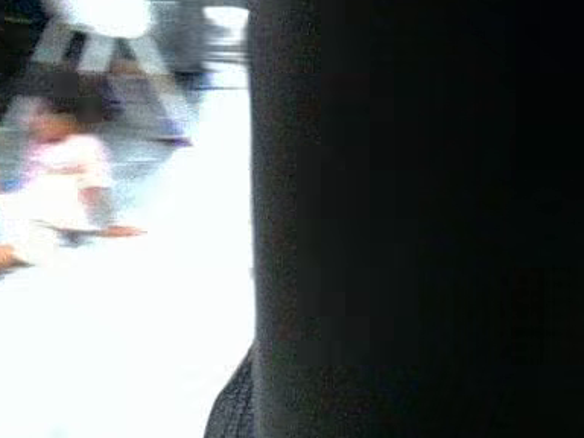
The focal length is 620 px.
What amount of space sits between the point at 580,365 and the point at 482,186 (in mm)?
21

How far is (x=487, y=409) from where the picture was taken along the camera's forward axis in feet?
0.196

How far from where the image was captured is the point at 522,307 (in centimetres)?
5.6

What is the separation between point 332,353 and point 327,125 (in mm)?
23

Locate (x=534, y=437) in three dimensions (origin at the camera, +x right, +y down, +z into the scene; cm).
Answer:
(2.5, 2.2, 6.0)

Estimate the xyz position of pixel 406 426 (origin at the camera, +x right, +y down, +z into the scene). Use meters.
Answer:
(0.012, 0.021, 0.062)

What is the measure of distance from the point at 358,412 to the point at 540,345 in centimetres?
1.9

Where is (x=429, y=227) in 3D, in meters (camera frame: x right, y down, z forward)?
(0.013, 0.001, 0.056)

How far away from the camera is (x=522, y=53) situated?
53mm

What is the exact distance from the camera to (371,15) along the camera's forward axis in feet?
0.181

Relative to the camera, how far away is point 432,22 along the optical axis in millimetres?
54

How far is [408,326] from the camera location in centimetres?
6.0

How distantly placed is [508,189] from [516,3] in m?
0.016

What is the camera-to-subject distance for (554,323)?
0.056m

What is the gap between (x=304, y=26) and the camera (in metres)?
0.058

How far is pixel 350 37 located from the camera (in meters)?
0.056
